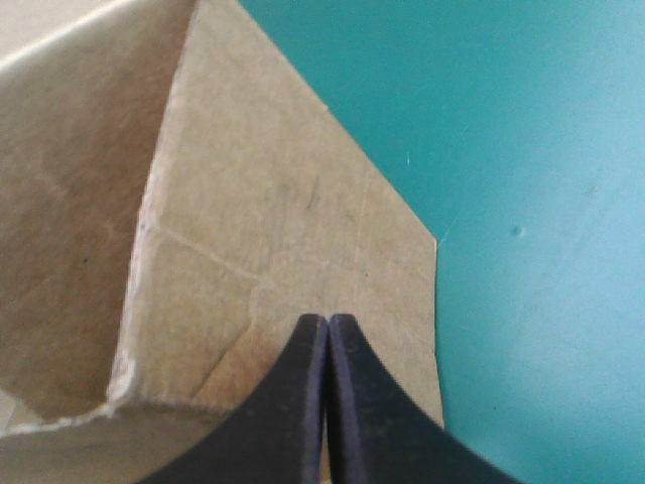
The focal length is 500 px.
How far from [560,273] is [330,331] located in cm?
16.0

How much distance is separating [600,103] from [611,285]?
0.09 meters

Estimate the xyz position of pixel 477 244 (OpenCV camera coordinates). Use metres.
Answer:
(0.078, 0.013, 0.250)

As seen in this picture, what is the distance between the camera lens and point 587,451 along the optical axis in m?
0.20

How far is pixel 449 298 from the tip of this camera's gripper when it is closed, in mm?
140

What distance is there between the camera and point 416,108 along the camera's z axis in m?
0.30

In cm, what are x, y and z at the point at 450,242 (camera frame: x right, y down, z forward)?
(6.7, 1.2, 25.7)

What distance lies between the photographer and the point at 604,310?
21.4 cm

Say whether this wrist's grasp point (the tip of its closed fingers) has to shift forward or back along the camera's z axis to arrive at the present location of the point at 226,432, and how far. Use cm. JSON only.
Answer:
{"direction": "back", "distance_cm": 5.1}

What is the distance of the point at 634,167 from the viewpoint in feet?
0.75

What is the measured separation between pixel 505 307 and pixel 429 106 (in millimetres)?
124

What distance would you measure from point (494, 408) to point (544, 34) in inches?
7.69

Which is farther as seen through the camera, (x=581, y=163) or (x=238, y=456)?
(x=581, y=163)

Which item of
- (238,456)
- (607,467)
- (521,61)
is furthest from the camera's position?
(521,61)

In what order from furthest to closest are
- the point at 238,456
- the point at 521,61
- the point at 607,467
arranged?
1. the point at 521,61
2. the point at 607,467
3. the point at 238,456

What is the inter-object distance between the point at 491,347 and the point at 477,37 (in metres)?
0.18

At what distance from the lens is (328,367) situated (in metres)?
0.10

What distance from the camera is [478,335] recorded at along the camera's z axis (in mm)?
235

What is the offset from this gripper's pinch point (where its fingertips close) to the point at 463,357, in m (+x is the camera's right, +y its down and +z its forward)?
(0.065, 0.033, 0.112)

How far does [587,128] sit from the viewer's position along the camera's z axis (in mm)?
244

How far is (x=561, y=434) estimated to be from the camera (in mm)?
206

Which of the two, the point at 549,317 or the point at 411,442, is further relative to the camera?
the point at 549,317

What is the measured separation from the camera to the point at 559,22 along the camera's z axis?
0.27 m

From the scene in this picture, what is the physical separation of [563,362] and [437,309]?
5.9 cm

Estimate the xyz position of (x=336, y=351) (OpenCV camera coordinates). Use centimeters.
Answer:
(0.3, 2.6, 9.8)

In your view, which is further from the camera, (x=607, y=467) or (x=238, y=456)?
(x=607, y=467)

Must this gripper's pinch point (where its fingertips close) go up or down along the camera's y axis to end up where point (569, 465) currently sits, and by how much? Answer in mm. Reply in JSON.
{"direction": "down", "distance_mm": 66}
